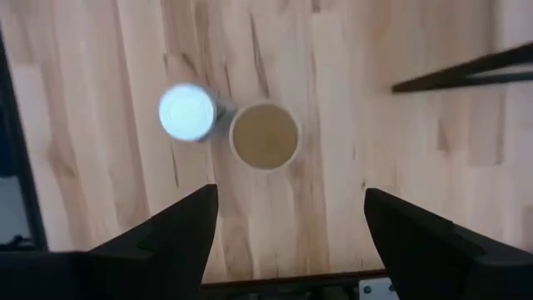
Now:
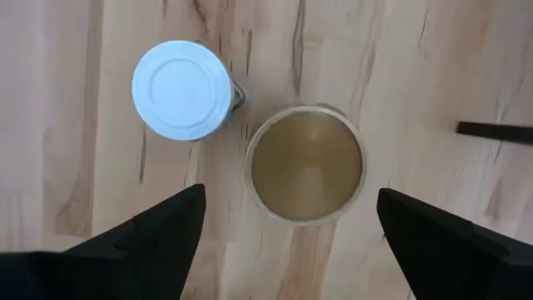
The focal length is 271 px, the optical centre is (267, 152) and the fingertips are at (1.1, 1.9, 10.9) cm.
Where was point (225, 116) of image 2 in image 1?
[212, 123]
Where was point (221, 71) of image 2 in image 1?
[205, 98]
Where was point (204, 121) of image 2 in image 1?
[204, 130]
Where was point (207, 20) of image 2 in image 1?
[195, 67]
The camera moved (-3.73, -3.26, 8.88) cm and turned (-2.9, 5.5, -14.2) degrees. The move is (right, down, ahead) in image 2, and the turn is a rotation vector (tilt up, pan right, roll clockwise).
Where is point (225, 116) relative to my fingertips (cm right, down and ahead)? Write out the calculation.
Same point in image 1: (212, 123)
Lens distortion: small
With the camera's turn undone = (212, 123) rotated by (2.9, -5.5, 14.2) degrees = (195, 92)
Disparity in x = 195 - 225 = -30 px
Pixels from centre = 195 - 267 = -72 px
Depth = (focal length * move right - pixels from centre * move ahead) / disparity = (271 * (-3.73) - (-72) * 8.88) / (-30) = (-1010.83 - (-639.36)) / (-30) = -371.47 / (-30) = 12.4 cm
Right of the camera = (x - centre x) * depth / focal length = (225 - 267) * 12.4 / 271 = -1.9 cm
Down from the camera = (y - centre y) * depth / focal length = (116 - 152) * 12.4 / 271 = -1.6 cm
Offset = (right, down, depth) - fingertips = (-1.9, -1.6, 12.4) - (1.1, 1.9, 10.9) = (-3.0, -3.5, 1.5) cm
Between the fingers? no
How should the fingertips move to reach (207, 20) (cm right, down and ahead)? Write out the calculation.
Same point in image 1: (195, 67)
Lens distortion: small
With the camera's turn undone = (195, 67) rotated by (2.9, -5.5, 14.2) degrees = (191, 30)
Disparity in x = 191 - 207 = -16 px
Pixels from centre = 191 - 267 = -76 px
Depth = (focal length * move right - pixels from centre * move ahead) / disparity = (271 * (-3.73) - (-76) * 8.88) / (-16) = (-1010.83 - (-674.88)) / (-16) = -335.95 / (-16) = 21.0 cm
Right of the camera = (x - centre x) * depth / focal length = (207 - 267) * 21.0 / 271 = -4.6 cm
Down from the camera = (y - centre y) * depth / focal length = (20 - 152) * 21.0 / 271 = -10.2 cm
Offset = (right, down, depth) - fingertips = (-4.6, -10.2, 21.0) - (1.1, 1.9, 10.9) = (-5.7, -12.1, 10.1) cm
Between the fingers? no
